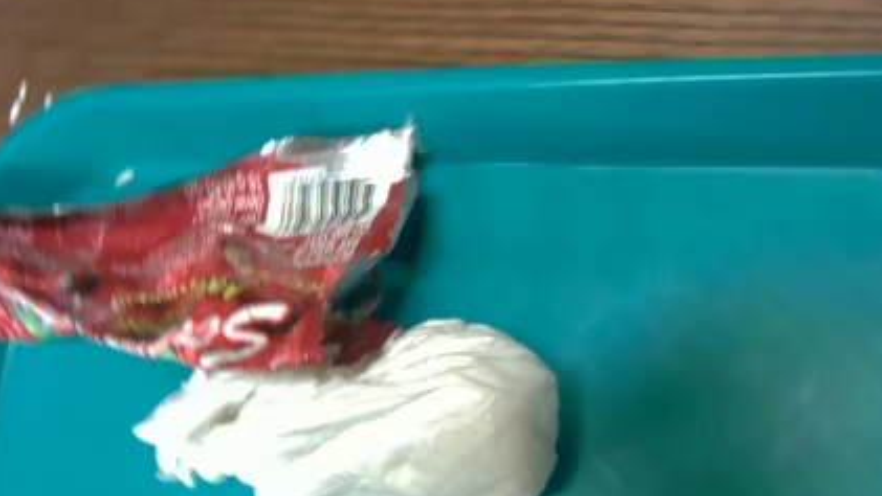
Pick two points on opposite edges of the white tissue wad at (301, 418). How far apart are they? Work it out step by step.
Real size: about 8.0 cm
Edges: (154, 412), (556, 430)
Apparent size = sqrt((556 - 154)^2 + (430 - 412)^2) = 402 px
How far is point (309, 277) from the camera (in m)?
0.13
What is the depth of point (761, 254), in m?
0.14
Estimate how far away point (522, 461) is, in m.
0.12
